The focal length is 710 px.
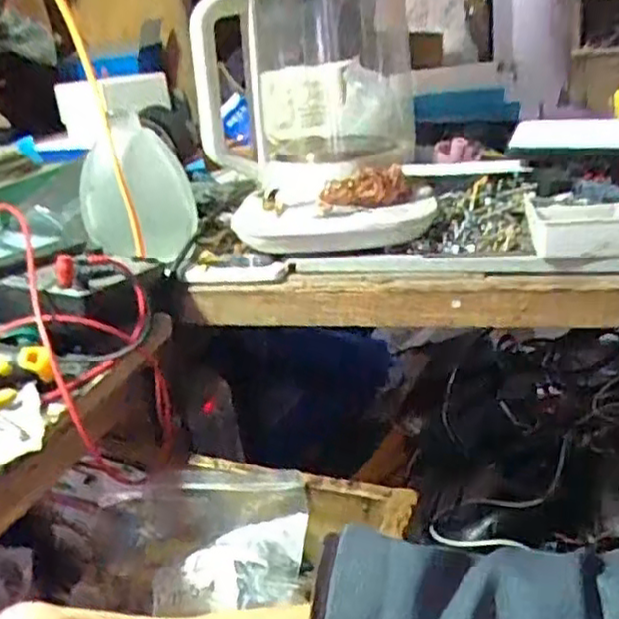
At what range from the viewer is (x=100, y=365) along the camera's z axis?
0.486 metres

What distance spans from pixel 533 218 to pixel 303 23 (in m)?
0.264

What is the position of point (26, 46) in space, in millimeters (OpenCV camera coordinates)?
(-358, -332, 914)

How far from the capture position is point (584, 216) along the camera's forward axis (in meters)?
0.505

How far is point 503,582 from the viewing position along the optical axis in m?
0.333

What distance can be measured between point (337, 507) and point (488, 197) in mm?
273

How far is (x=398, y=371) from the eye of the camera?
3.000 ft

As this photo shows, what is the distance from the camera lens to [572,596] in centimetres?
32.8

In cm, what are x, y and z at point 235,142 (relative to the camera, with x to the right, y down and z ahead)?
(-7.8, -17.5, 75.3)

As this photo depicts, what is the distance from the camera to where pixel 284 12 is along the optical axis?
0.590m

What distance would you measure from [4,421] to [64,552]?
0.474 feet

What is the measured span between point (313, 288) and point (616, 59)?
229.1 centimetres

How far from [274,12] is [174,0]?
0.415 m

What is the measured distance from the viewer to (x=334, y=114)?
2.328ft

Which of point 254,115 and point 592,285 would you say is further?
point 254,115

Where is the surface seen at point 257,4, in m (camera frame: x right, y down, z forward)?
(-0.041, -0.240, 0.571)

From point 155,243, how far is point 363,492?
0.989 ft

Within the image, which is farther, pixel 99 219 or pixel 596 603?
pixel 99 219

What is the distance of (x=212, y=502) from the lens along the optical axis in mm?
497

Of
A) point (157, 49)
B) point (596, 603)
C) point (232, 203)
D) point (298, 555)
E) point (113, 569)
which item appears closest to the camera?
point (596, 603)

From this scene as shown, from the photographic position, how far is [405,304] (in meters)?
0.524

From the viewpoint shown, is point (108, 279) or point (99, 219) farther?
point (99, 219)

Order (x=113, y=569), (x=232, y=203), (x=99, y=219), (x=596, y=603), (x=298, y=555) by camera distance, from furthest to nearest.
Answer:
(x=232, y=203) → (x=99, y=219) → (x=113, y=569) → (x=298, y=555) → (x=596, y=603)
